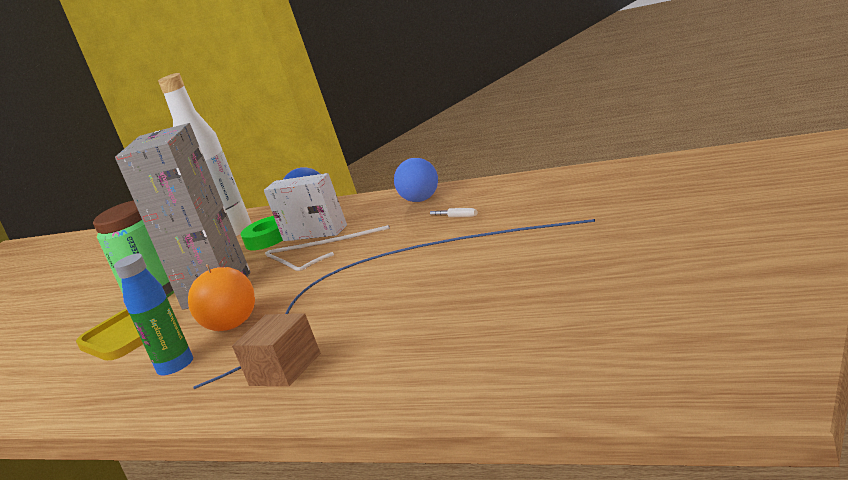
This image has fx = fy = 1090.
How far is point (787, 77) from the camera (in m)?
3.976
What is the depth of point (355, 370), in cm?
103.6
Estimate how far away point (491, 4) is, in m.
5.100
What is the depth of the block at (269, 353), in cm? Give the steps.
Real size ≈ 7.6 cm
Edge pixels: (240, 365), (313, 336)
Size in the image = √((313 - 240)² + (365 - 336)²) = 79 px
Distance from the camera = focal length × real size / size in the image = 1090 × 7.6 / 79 = 104.9 cm
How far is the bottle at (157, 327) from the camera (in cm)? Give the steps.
Real size ≈ 13.2 cm
Edge pixels: (126, 257), (177, 370)
Size in the image = √((177 - 126)² + (370 - 257)²) = 124 px
Distance from the camera = focal length × real size / size in the image = 1090 × 13.2 / 124 = 116.0 cm
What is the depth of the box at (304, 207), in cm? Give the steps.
Real size ≈ 8.1 cm
Edge pixels: (294, 178), (316, 237)
Size in the image = √((316 - 294)² + (237 - 178)²) = 63 px
Distance from the camera = focal length × real size / size in the image = 1090 × 8.1 / 63 = 140.1 cm
